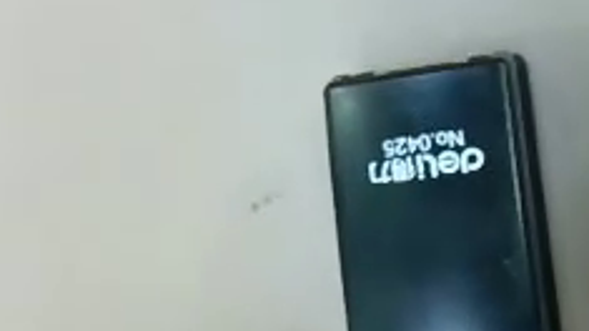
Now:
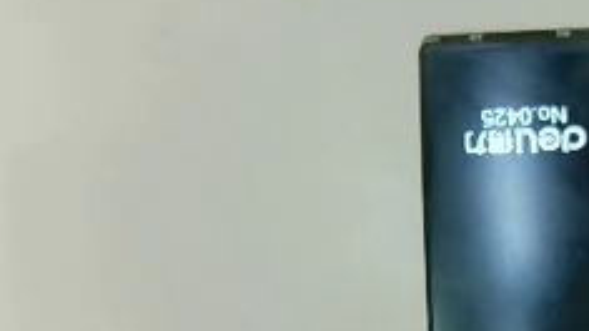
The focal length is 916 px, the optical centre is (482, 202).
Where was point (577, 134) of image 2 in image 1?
moved
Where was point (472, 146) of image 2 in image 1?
moved
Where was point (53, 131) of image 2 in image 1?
out of view
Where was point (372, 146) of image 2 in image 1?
out of view
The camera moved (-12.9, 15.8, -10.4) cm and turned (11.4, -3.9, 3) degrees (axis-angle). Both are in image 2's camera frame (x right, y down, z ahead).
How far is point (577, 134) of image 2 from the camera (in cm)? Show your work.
In image 1: it moved, so can't triangulate
Depth by eye ≈ 12.2 cm
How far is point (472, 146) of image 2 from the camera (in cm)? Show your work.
In image 1: it moved, so can't triangulate
Depth by eye ≈ 12.2 cm
